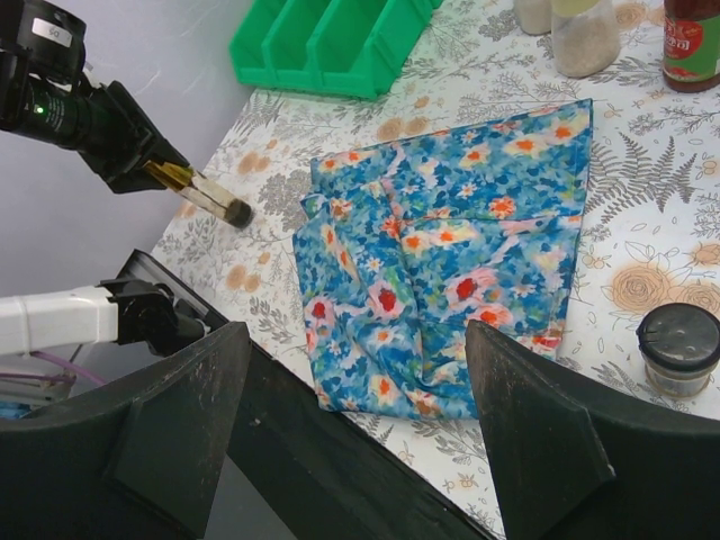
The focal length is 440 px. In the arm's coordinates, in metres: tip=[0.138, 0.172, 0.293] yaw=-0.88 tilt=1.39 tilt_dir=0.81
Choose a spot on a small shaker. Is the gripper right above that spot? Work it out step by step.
Small shaker: pixel (678, 334)
Where the gripper would land: (541, 433)
Offset right in the image ~ 0.105 m
Offset up in the image ~ 0.034 m
Image right, in the arm's axes = (cos(yaw), sin(yaw)) = (cos(-0.88), sin(-0.88)) = (0.637, -0.771)
Image up, in the arm's axes = (-sin(yaw), cos(yaw)) = (0.771, 0.637)
Move = offset right * image right + offset up * image up = 0.105 * (0.637, -0.771) + 0.034 * (0.771, 0.637) = (0.093, -0.059) m
New position = tip + move = (0.138, 0.172) + (0.093, -0.059) = (0.231, 0.113) m
Distance to move = sqrt(0.093**2 + (-0.059)**2) = 0.110 m
Lined up (within 0.02 m)? 0.110 >= 0.02, so no
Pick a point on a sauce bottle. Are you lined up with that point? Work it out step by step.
Sauce bottle: pixel (691, 66)
Where the gripper would land: (541, 433)
Offset right in the image ~ 0.185 m
Offset up in the image ~ 0.285 m
Image right, in the arm's axes = (cos(yaw), sin(yaw)) = (cos(-0.88), sin(-0.88)) = (0.637, -0.771)
Image up, in the arm's axes = (-sin(yaw), cos(yaw)) = (0.771, 0.637)
Move = offset right * image right + offset up * image up = 0.185 * (0.637, -0.771) + 0.285 * (0.771, 0.637) = (0.338, 0.039) m
New position = tip + move = (0.138, 0.172) + (0.338, 0.039) = (0.476, 0.211) m
Distance to move = sqrt(0.338**2 + 0.039**2) = 0.340 m
Lined up (within 0.02 m)? 0.340 >= 0.02, so no
